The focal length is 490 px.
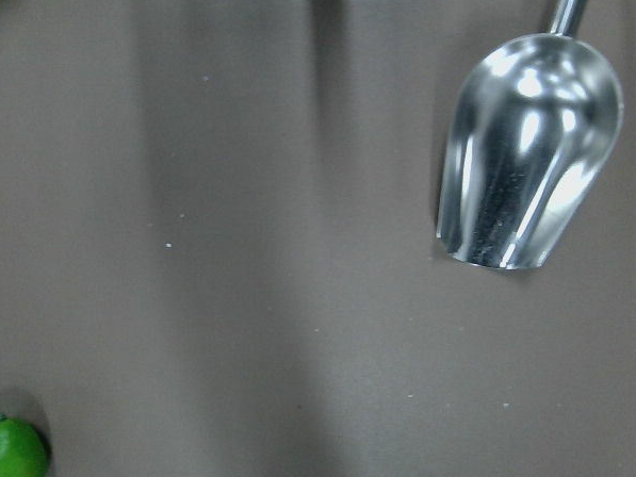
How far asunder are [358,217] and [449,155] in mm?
72

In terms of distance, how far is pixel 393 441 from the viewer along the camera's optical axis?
35.4 centimetres

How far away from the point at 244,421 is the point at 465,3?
12.85 inches

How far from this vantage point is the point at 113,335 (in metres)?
0.354

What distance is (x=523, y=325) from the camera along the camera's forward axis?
34.4 centimetres

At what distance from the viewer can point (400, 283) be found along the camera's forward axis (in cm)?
34.4

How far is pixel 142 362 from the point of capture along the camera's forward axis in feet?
1.166

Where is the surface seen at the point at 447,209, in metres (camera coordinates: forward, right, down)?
(0.326, 0.086, -0.019)

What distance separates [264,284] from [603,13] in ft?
0.953

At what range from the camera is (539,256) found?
1.065 feet

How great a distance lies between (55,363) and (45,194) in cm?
12.3

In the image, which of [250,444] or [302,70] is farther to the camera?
[250,444]

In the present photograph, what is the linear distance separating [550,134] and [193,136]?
231 mm

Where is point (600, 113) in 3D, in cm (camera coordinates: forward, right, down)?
(29.5, 16.9, -7.5)

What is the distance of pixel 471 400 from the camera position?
0.350 m

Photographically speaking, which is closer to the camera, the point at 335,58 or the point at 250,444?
the point at 335,58

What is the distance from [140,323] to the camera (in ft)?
1.158

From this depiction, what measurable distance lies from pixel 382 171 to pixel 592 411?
22.6cm

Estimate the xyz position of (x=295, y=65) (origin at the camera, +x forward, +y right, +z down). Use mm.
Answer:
(333, -15, -117)

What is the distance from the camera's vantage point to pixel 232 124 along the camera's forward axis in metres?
0.338
